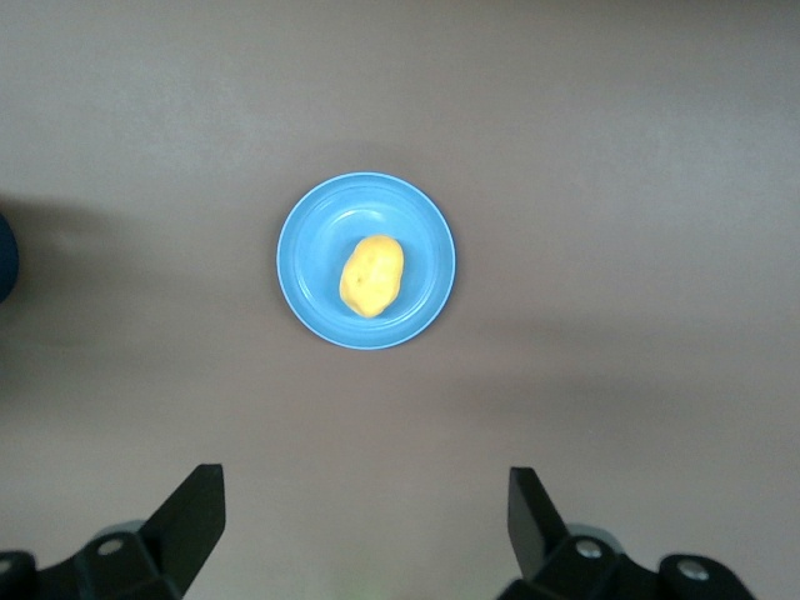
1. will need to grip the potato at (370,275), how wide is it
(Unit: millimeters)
Maybe 62 millimeters.
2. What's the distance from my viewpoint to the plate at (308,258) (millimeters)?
About 552 millimeters from the camera.
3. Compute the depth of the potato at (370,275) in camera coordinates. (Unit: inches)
20.3 inches.
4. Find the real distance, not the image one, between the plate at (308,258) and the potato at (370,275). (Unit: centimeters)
8.6 centimeters or so.
